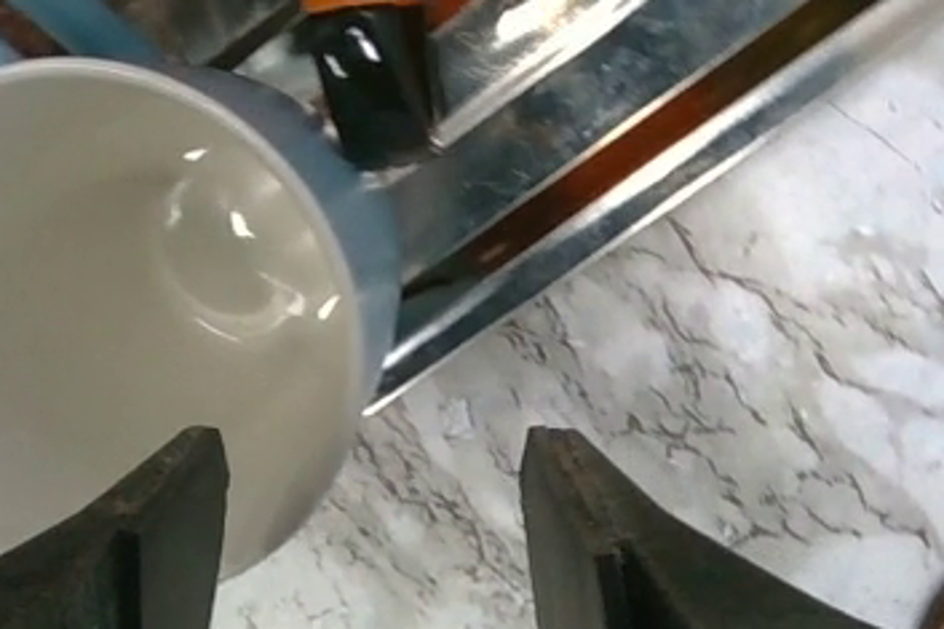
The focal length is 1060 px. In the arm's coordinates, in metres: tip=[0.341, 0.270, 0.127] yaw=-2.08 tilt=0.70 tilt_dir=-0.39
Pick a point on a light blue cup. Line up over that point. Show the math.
Light blue cup: pixel (105, 250)
Going straight down, the gripper lands at: (431, 311)
Error right in the image: about -0.067 m
Error up in the image: about 0.018 m
Image right, in the arm's axes = (cos(yaw), sin(yaw)) = (cos(-2.08), sin(-2.08)) = (-0.487, -0.873)
Image up, in the arm's axes = (-sin(yaw), cos(yaw)) = (0.873, -0.487)
Move = error right * image right + error up * image up = -0.067 * (-0.487, -0.873) + 0.018 * (0.873, -0.487) = (0.048, 0.050) m
Target = tip + move = (0.341, 0.270) + (0.048, 0.050) = (0.389, 0.320) m
Distance to move = sqrt(0.048^2 + 0.050^2) = 0.069 m
Lined up before the move (within 0.02 m)? 0.069 >= 0.02, so no
